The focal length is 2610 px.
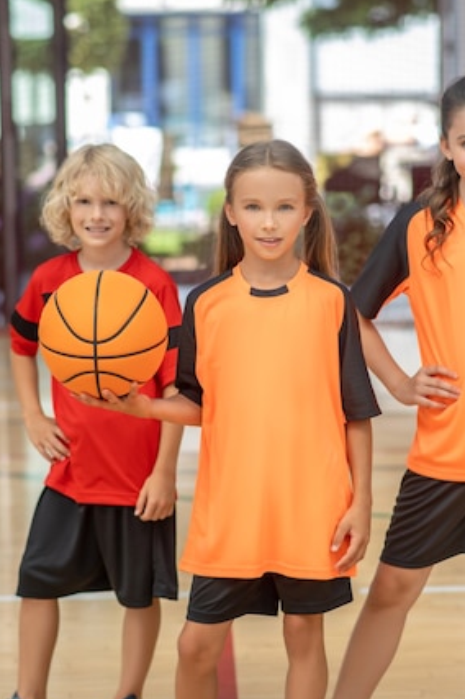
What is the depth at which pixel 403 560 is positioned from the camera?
4.61 meters

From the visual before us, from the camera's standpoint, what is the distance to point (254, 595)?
4.32m

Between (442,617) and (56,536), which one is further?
(442,617)

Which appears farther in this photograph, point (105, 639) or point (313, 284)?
point (105, 639)

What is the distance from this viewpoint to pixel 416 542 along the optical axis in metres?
4.59

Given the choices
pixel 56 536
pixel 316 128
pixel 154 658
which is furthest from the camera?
pixel 316 128

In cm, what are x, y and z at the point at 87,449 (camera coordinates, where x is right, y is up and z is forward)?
(-28, -19, 498)

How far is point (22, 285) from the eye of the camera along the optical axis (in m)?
18.0

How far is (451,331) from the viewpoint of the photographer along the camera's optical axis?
448 cm

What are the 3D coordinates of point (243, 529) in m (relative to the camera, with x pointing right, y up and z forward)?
(0.02, -0.29, 4.22)

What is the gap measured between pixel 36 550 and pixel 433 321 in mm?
989

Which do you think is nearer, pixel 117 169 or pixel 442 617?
pixel 117 169

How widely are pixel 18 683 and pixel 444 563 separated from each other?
8.09 ft

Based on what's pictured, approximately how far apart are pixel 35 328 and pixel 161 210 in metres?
15.7

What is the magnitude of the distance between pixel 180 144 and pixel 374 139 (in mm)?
1784

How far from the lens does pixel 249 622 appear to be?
6503 mm

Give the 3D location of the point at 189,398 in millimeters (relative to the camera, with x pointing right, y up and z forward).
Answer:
(-73, -82, 4361)

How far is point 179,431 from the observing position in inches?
188

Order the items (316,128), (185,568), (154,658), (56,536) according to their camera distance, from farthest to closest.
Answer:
(316,128), (154,658), (56,536), (185,568)

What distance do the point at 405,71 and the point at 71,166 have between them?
1765 centimetres

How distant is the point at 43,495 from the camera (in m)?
5.12

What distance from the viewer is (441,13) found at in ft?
61.5

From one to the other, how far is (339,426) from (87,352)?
17.5 inches
